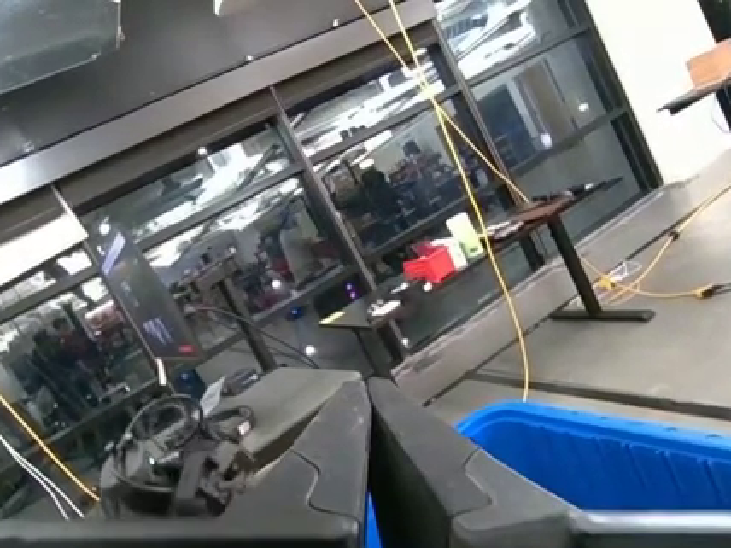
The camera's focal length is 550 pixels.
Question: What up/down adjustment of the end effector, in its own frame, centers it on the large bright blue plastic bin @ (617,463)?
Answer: down 8.6 inches

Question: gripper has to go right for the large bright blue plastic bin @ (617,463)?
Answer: yes

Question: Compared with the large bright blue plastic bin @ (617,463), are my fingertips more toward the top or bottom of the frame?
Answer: top

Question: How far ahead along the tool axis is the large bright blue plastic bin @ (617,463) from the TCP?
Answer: about 10.9 inches

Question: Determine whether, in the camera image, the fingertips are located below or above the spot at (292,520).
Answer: above

